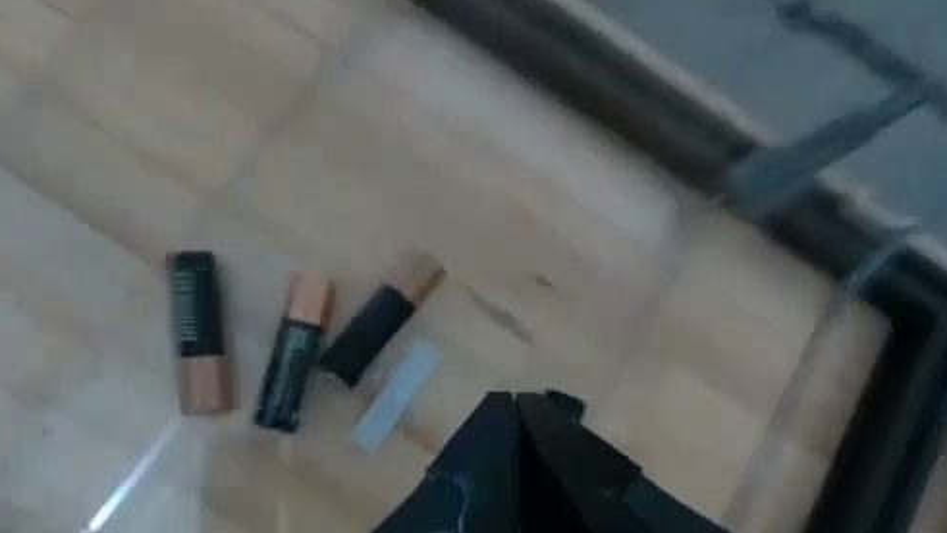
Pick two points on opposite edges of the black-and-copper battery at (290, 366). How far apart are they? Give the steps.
Actual size ≈ 4.7 cm
Edges: (273, 427), (317, 273)
Size in pixels = √((317 − 273)² + (427 − 273)²) = 160 px
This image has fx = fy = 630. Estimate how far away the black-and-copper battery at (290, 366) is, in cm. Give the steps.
Distance from the camera = focal length × actual size / size in pixels = 630 × 4.7 / 160 = 18.5 cm
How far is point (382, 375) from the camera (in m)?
0.202
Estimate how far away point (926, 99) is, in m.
0.248
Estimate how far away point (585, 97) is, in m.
0.227
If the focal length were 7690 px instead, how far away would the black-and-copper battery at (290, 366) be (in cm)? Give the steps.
Distance from the camera = focal length × actual size / size in pixels = 7690 × 4.7 / 160 = 225.9 cm
